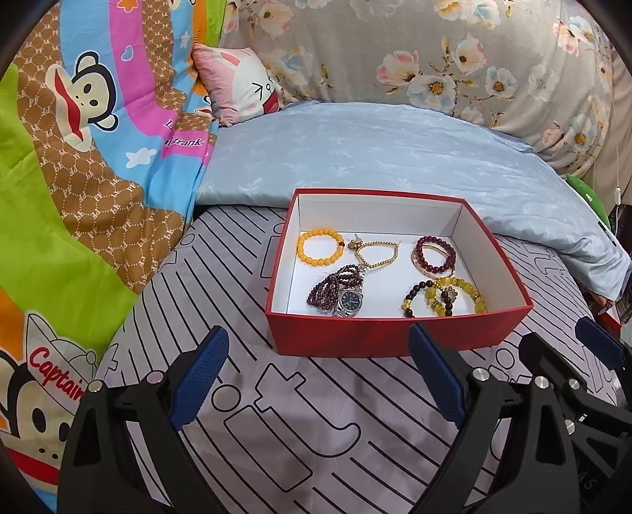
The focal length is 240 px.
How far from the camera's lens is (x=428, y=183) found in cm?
37.7

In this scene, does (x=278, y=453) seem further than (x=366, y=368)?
No

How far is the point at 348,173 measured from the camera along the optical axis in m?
0.39

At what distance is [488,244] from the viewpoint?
22.8 cm

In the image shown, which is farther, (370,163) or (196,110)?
(196,110)

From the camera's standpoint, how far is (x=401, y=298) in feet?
0.80

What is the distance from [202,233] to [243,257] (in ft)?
0.31

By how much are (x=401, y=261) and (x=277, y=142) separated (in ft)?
1.35

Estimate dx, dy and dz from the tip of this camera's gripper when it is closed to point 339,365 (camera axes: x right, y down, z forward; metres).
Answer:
(0.020, 0.058, 0.062)

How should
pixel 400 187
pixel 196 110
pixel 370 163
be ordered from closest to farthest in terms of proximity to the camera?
pixel 400 187 → pixel 370 163 → pixel 196 110

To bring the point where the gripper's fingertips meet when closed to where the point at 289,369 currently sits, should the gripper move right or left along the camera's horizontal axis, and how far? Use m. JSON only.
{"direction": "left", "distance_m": 0.023}

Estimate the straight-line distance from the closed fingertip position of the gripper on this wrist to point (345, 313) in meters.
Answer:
0.10

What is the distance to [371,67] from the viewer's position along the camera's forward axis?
29.95 inches

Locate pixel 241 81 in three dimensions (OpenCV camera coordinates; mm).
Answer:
(-258, -609, 655)

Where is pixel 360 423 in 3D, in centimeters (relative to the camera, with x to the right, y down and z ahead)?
(3.4, 12.9, 15.4)

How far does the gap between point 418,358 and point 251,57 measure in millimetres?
1070

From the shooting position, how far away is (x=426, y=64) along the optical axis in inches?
27.03

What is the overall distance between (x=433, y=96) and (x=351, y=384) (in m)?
1.12

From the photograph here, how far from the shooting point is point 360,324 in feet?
0.51

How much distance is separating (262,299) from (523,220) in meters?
0.44

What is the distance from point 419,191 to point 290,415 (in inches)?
13.71

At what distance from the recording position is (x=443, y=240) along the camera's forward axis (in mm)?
316

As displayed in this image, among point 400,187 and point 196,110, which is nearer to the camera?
point 400,187

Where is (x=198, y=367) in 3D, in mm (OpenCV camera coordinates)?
(-46, 43, 79)

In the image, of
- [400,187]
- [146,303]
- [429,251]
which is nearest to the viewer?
[146,303]

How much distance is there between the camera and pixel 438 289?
0.810 feet

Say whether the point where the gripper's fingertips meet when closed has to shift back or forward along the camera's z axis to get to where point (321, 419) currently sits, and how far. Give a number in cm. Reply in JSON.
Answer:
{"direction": "forward", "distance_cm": 2.7}
